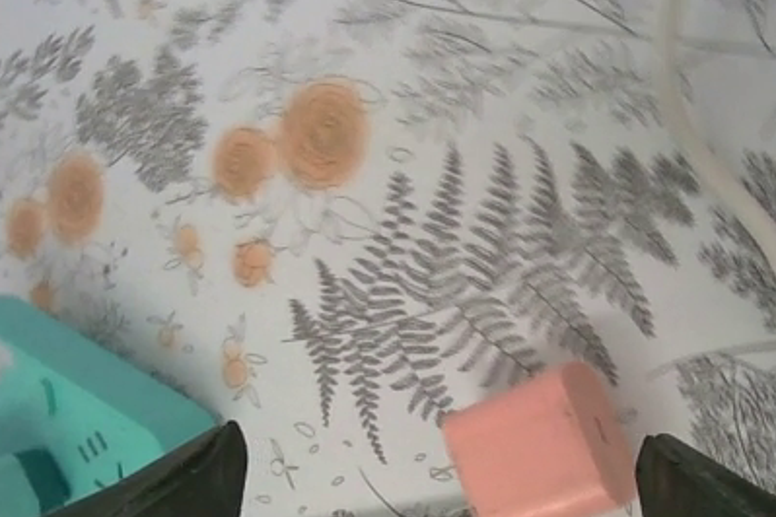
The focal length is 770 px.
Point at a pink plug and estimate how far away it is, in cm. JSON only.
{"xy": [543, 451], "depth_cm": 20.9}
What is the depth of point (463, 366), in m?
0.25
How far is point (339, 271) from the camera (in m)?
0.28
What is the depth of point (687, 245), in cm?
21.5
